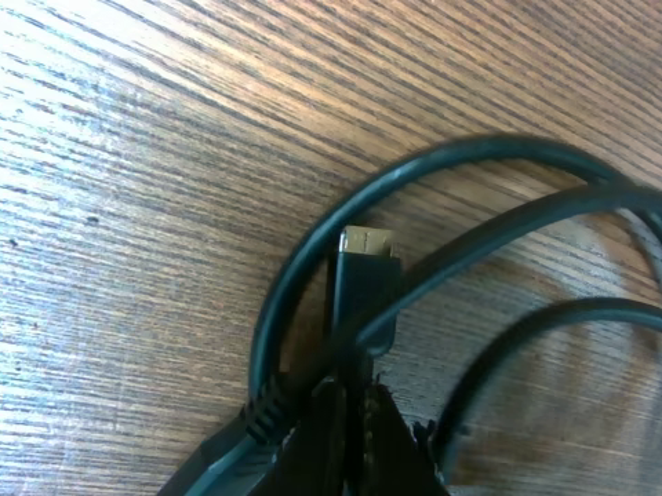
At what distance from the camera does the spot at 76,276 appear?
88 millimeters

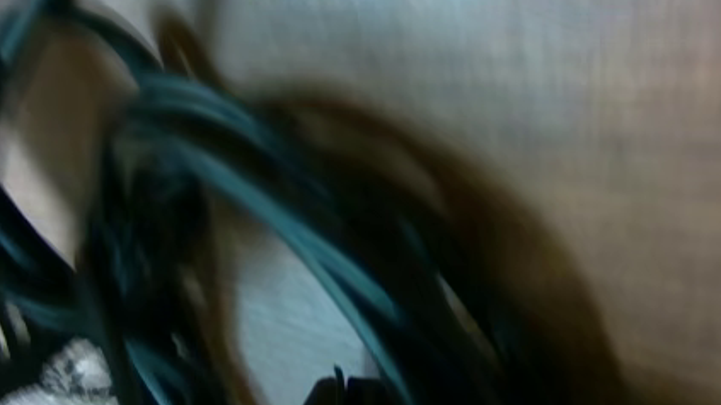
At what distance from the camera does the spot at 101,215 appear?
129 millimeters

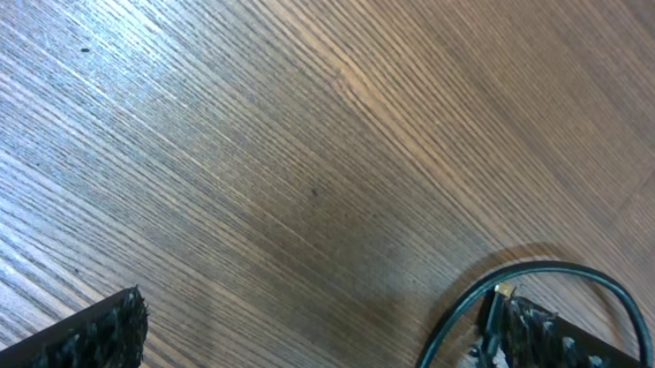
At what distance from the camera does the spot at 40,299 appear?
138 millimeters

